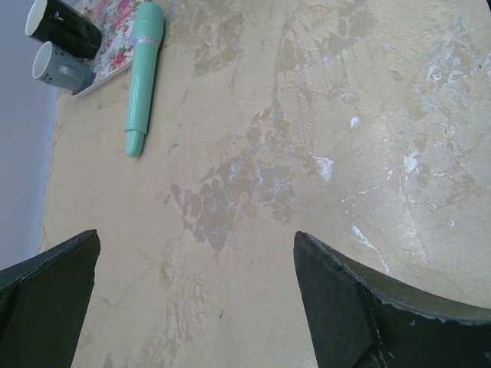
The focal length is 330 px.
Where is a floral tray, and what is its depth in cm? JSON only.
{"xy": [106, 15], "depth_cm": 64.5}
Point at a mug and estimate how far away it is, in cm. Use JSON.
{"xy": [58, 69], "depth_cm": 55.9}
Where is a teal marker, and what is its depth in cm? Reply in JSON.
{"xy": [148, 22], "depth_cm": 47.9}
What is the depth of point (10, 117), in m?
0.67
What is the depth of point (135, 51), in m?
0.48
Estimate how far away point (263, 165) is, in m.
0.34
